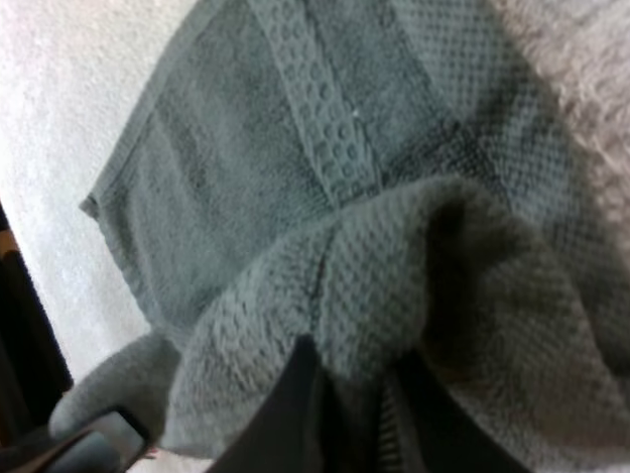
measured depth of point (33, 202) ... 0.515 m.
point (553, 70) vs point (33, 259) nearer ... Point (553, 70).
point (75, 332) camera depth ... 0.549 m.
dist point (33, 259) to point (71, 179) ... 0.221 m.
